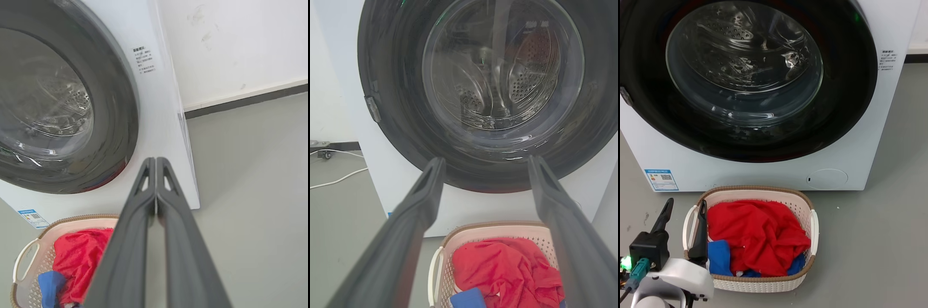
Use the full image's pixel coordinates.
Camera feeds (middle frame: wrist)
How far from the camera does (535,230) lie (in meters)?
0.511

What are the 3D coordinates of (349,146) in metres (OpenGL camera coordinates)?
(-0.591, 0.040, -1.187)

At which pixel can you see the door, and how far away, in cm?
(609, 86), 34.4 cm

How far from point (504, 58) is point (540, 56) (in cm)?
7.2

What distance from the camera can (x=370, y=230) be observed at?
2.387 ft

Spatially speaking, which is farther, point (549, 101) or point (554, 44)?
point (549, 101)

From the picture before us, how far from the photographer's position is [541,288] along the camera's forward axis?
42.7cm

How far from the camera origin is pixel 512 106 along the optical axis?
453mm

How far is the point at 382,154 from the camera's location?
19.22 inches

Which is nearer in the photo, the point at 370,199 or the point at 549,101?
the point at 549,101

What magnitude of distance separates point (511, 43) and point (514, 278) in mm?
479

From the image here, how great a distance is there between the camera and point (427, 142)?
1.438 feet

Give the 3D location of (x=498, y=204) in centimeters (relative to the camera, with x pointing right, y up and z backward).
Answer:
(9.2, -13.6, -56.6)

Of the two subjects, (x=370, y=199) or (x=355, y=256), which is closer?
(x=355, y=256)

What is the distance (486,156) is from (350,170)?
81.9 cm

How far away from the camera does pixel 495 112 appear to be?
0.463 m

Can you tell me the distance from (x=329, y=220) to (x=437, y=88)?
661 millimetres

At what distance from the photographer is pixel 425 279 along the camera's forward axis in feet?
1.863
